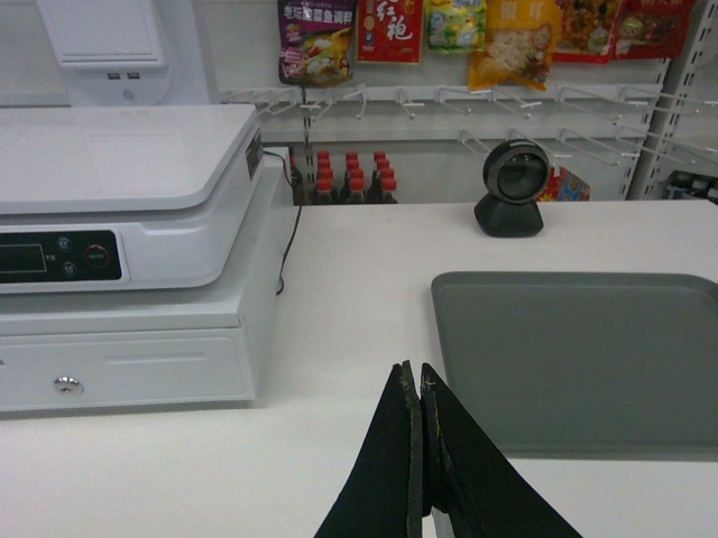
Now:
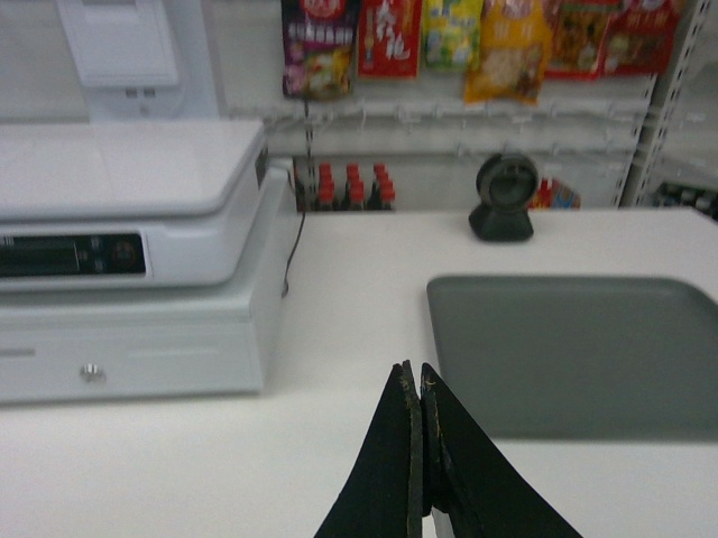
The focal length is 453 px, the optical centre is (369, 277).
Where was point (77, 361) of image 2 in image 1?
[51, 371]
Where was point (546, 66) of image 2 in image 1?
[555, 49]
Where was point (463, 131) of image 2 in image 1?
[467, 117]
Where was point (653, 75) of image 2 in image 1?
[666, 58]
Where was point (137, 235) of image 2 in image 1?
[110, 234]
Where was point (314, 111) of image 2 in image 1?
[312, 96]
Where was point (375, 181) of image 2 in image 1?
[375, 170]
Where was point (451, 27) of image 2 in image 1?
[456, 6]
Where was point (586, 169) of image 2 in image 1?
[594, 157]
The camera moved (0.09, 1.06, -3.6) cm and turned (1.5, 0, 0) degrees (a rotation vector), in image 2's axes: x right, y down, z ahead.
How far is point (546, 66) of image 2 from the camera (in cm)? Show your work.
In image 1: (555, 49)
Lens distortion: small
Corrected for the turn = (555, 49) rotated by (-1.5, 0, 0) degrees = (553, 64)
Parallax in x = 553 - 546 = 7 px, too small to triangulate
Estimated depth ≈ 108.2 cm
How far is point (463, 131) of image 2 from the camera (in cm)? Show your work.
In image 1: (467, 117)
Lens distortion: small
Corrected for the turn = (467, 117) rotated by (-1.5, 0, 0) degrees = (466, 130)
Parallax in x = 466 - 463 = 3 px, too small to triangulate
Estimated depth ≈ 118.0 cm
